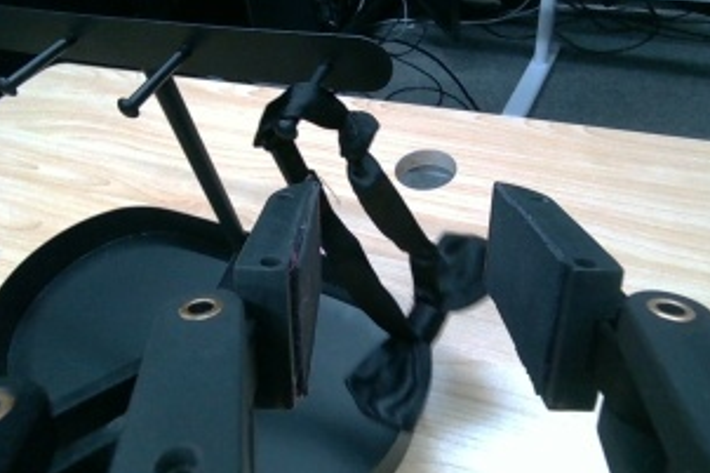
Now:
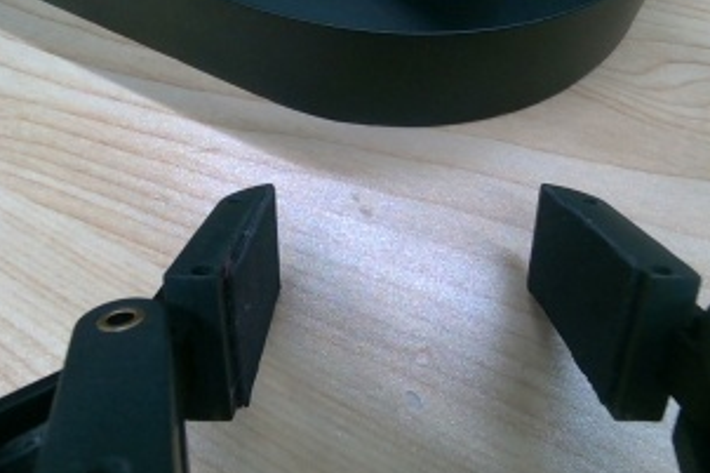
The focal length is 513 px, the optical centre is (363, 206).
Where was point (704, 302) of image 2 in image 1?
on the gripper
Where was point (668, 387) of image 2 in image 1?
on the gripper
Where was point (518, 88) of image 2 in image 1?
out of view
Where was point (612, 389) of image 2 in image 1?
on the gripper
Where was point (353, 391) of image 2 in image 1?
out of view
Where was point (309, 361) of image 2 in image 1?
out of view
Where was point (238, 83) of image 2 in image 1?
out of view
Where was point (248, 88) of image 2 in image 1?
out of view
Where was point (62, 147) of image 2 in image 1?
out of view
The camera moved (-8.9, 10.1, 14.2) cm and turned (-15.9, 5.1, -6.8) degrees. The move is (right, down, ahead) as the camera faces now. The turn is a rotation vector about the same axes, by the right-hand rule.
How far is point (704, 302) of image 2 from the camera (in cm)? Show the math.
Match in image 1: it moves with the camera, so can't triangulate
Estimated depth: about 10.7 cm
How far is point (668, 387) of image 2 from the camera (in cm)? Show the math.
Match in image 1: it moves with the camera, so can't triangulate
Estimated depth: about 6.8 cm
